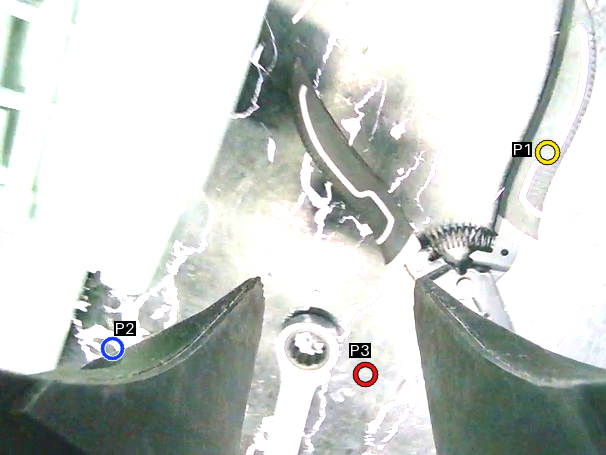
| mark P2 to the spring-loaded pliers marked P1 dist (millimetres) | 252 |
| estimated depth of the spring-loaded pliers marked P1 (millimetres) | 164 |
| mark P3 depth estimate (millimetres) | 224 |
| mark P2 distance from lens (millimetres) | 249 |
